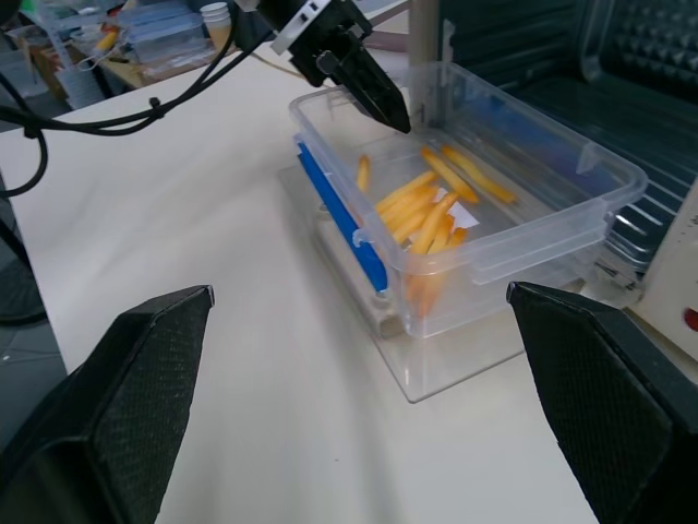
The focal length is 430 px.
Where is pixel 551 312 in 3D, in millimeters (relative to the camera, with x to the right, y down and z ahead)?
(41, 10, 85)

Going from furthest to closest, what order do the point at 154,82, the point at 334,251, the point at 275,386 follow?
the point at 154,82 → the point at 334,251 → the point at 275,386

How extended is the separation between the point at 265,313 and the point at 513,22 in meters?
0.322

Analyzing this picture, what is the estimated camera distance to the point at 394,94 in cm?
32.3

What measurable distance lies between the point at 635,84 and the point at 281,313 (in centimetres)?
38.7

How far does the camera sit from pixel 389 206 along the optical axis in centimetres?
30.9

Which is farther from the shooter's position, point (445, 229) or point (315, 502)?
point (445, 229)

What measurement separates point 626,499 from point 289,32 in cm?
30.9

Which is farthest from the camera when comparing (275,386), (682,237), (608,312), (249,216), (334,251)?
(249,216)

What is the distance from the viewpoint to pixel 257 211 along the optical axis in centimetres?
38.1

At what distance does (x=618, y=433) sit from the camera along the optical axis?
0.064 metres

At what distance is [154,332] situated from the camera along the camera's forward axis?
73 mm

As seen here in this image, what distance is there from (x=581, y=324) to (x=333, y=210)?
0.646ft

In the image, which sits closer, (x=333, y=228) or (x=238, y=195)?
(x=333, y=228)

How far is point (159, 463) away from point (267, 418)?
17.3 centimetres

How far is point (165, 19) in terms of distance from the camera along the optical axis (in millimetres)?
1128

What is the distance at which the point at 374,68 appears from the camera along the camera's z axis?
309 mm

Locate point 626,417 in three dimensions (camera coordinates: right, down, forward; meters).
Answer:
(0.042, 0.023, 0.063)

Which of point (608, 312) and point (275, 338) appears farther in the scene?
point (275, 338)

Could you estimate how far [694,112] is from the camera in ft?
1.160

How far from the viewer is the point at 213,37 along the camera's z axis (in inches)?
42.55

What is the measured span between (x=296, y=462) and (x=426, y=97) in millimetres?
310

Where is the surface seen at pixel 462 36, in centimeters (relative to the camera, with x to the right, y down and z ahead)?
(10.1, -18.6, 35.4)
